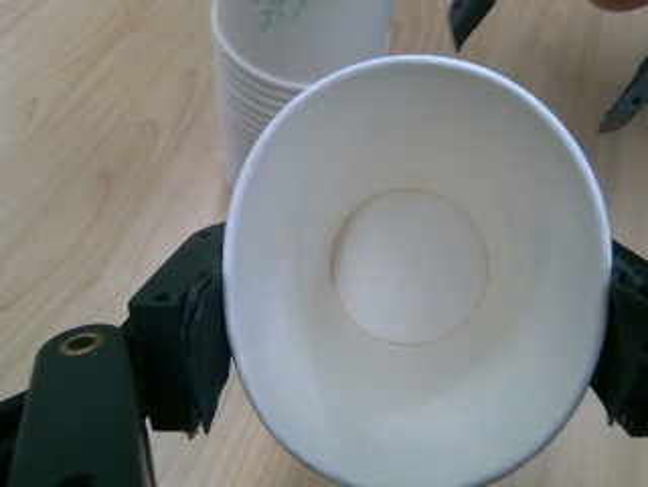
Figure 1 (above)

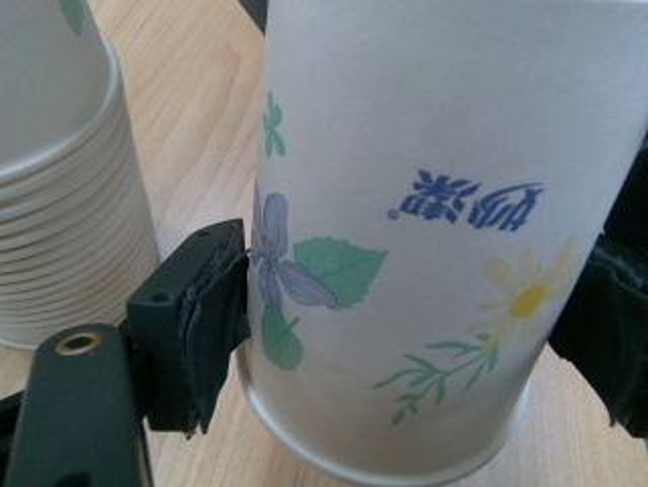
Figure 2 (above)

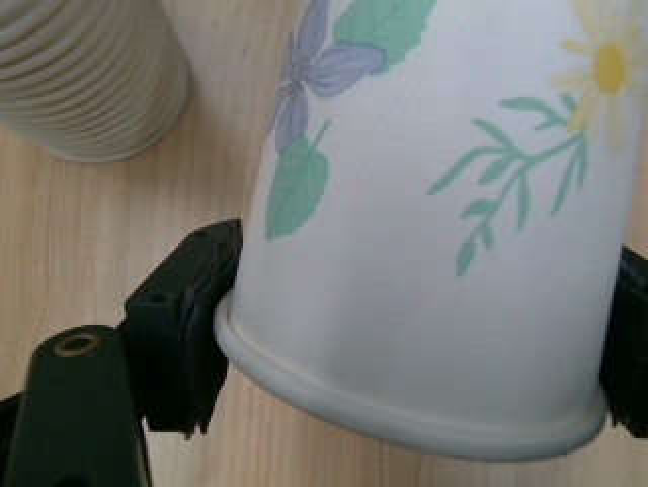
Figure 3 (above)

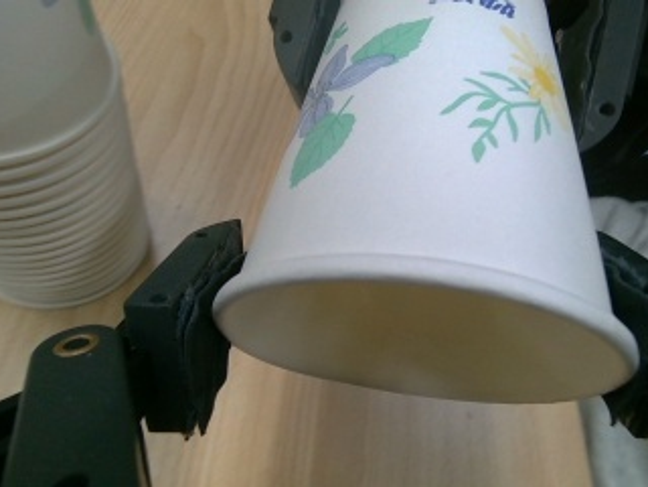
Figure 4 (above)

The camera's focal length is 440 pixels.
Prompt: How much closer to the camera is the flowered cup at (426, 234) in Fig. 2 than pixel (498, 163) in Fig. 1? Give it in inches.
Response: 1.3

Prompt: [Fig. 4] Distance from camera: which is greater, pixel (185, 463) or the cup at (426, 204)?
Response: pixel (185, 463)

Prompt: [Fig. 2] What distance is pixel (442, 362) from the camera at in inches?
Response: 2.8

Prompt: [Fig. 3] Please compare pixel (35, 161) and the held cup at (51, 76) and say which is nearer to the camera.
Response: held cup at (51, 76)

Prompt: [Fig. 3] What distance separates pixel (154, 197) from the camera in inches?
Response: 7.1

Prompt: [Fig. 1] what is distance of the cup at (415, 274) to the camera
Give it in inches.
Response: 4.6

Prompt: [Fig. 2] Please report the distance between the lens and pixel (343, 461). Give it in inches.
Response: 3.4

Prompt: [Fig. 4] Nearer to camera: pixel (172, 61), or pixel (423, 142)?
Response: pixel (423, 142)

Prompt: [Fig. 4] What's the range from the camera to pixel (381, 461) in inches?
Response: 7.4

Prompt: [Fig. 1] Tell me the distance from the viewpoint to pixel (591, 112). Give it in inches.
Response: 13.0

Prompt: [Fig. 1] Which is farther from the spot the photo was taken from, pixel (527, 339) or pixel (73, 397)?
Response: pixel (527, 339)

